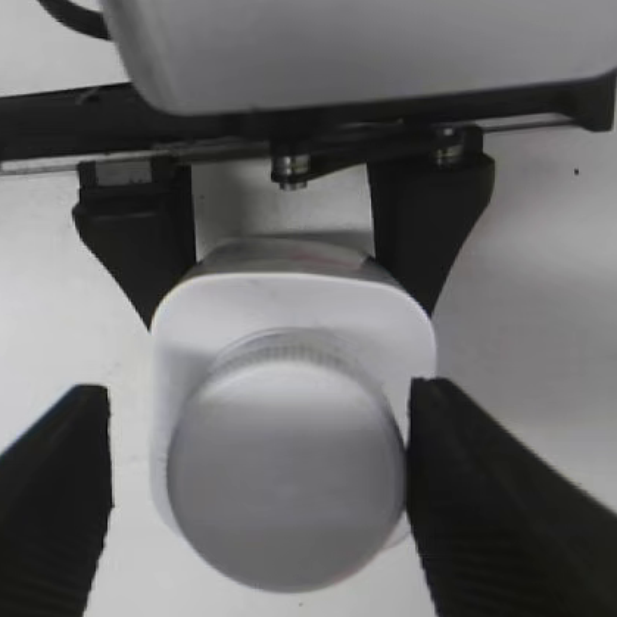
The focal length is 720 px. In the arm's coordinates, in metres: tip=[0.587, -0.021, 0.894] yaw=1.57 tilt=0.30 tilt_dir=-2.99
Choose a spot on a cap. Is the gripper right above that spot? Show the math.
Cap: pixel (284, 461)
Where the gripper would land: (260, 436)
Error right in the image ≈ 0.004 m
Error up in the image ≈ 0.000 m
Image right, in the arm's axes = (cos(yaw), sin(yaw)) = (cos(1.57), sin(1.57)) = (0.001, 1.000)
Image up, in the arm's axes = (-sin(yaw), cos(yaw)) = (-1.000, 0.001)
Move = error right * image right + error up * image up = 0.004 * (0.001, 1.000) + 0.000 * (-1.000, 0.001) = (0.000, 0.004) m
New position = tip + move = (0.587, -0.021) + (0.000, 0.004) = (0.587, -0.017) m
Length of the move = sqrt(0.000^2 + 0.004^2) = 0.004 m
Lined up (within 0.02 m)? 0.004 < 0.02, so yes
